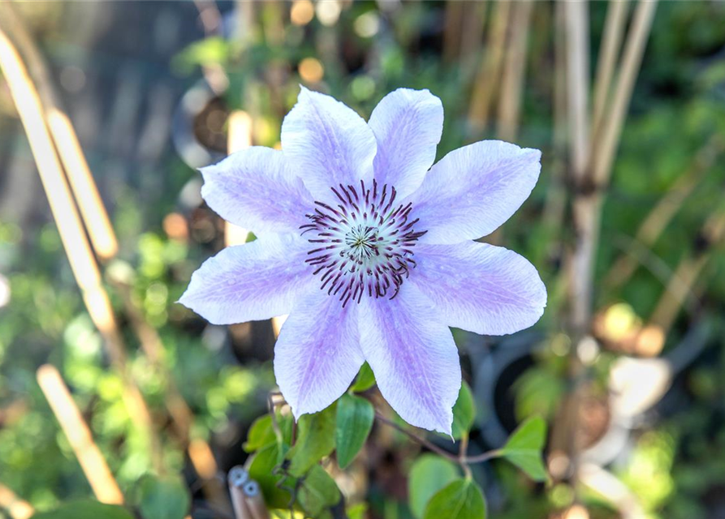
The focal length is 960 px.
Question: open gripper how much for the pale purple petal at (x=412, y=358)?
A: 0.03 m
B: 0.05 m
Answer: A

Question: how wide is the clematis flower, more than 0.08 m?
A: Yes
B: No
Answer: A

Question: Could you estimate how far the clematis flower is from the camera?
A: 0.40 m
B: 0.64 m
Answer: A

